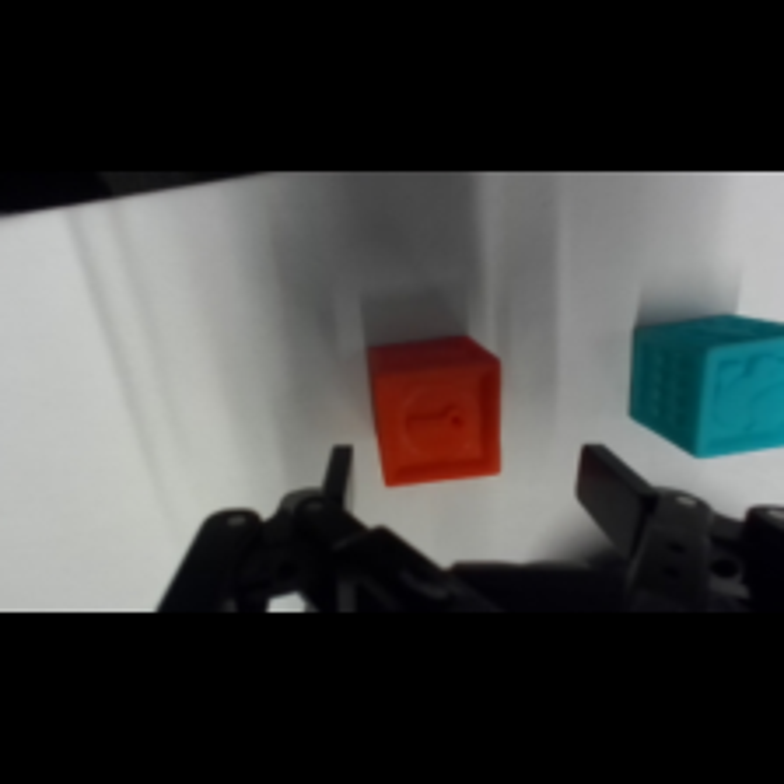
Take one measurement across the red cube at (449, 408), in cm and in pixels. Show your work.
Actual size ≈ 5.7 cm
Edge pixels: (375, 417), (500, 403)
Size in the image = √((500 - 375)² + (417 - 403)²) = 126 px
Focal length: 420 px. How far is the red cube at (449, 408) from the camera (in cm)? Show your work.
Distance from the camera = focal length · actual size / size in the image = 420 · 5.7 / 126 = 19.0 cm
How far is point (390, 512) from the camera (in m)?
0.257
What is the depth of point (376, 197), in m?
0.206
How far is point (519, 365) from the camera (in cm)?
23.6
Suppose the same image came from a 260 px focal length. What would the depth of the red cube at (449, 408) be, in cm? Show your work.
Distance from the camera = focal length · actual size / size in the image = 260 · 5.7 / 126 = 11.8 cm
